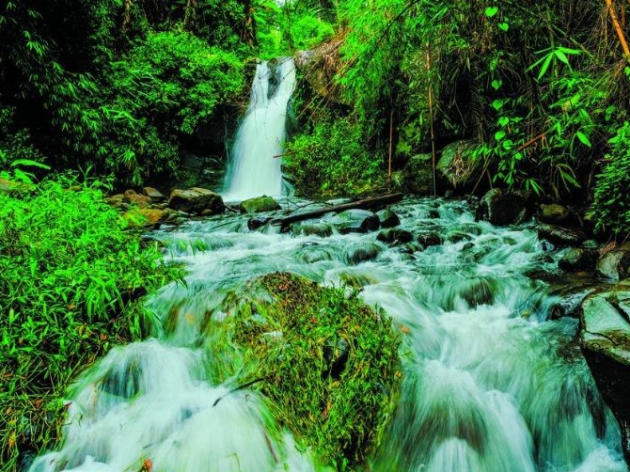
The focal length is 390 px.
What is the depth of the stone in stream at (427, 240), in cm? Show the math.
Edges: (417, 242), (440, 236)
Real size ≈ 34.1 cm
Apparent size = √((440 − 417)² + (242 − 236)²) = 24 px
Depth = focal length × real size ÷ apparent size = 390 × 34.1 ÷ 24 = 554.1 cm
